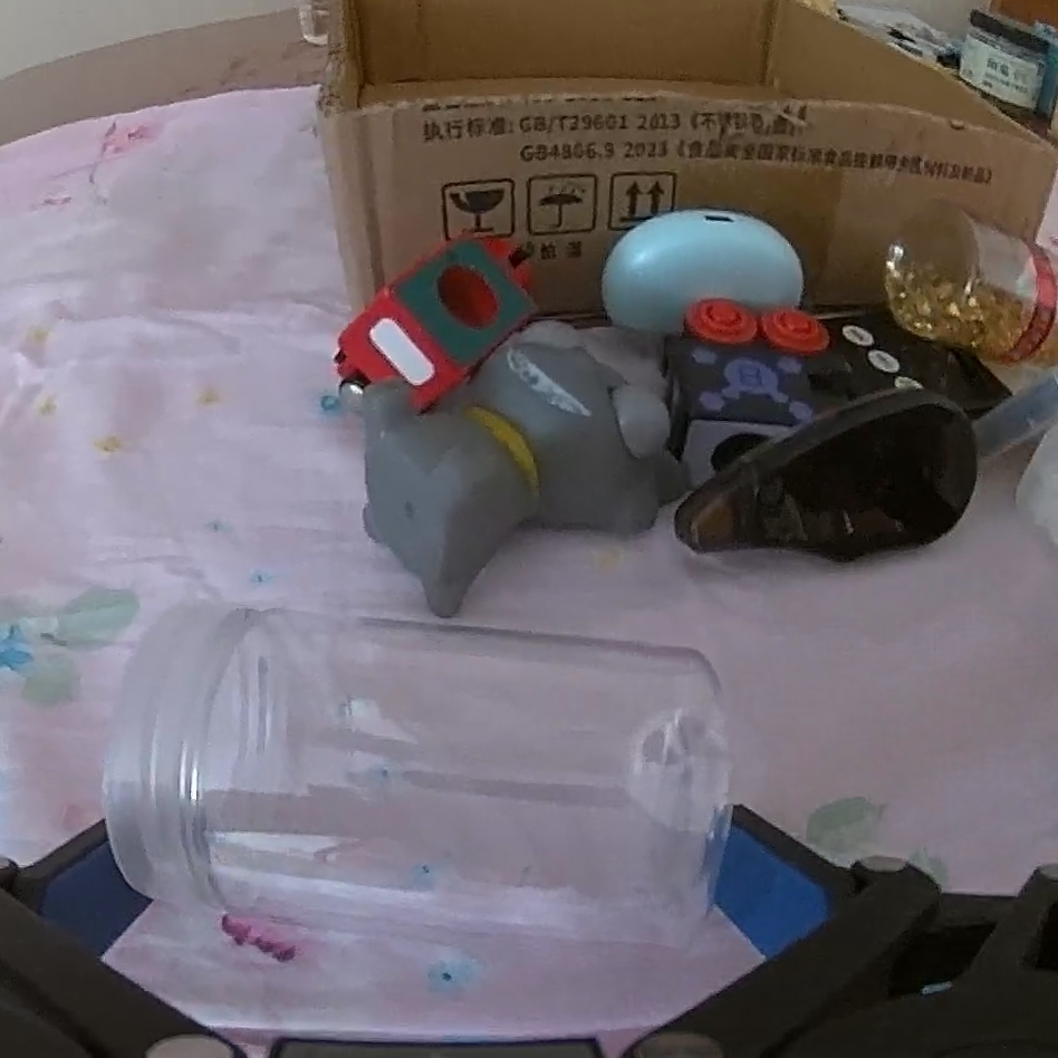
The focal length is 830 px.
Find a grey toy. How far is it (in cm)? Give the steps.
Pixel: (546, 438)
Opposite edges: (364, 521), (652, 393)
Apparent span = sqrt((652 - 364)^2 + (521 - 393)^2) = 315 px
Actual span: about 7.1 cm
Distance from the camera = focal length * actual span / apparent span = 830 * 7.1 / 315 = 18.7 cm
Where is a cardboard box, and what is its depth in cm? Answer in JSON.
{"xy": [540, 109], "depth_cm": 18.8}
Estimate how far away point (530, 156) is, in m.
0.20
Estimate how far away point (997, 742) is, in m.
0.16
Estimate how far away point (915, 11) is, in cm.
106.4
